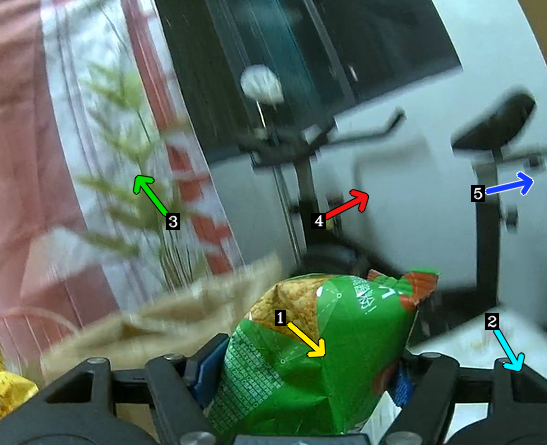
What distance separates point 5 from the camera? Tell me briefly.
Approximately 820 millimeters.

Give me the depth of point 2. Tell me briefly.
It's roughly 71 millimeters from the lens.

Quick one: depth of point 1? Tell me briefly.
I'd estimate 96 millimeters.

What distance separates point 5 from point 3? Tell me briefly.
1101 millimeters

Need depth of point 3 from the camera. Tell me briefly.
It's roughly 876 millimeters from the lens.

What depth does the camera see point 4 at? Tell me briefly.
Estimated at 1292 millimeters.

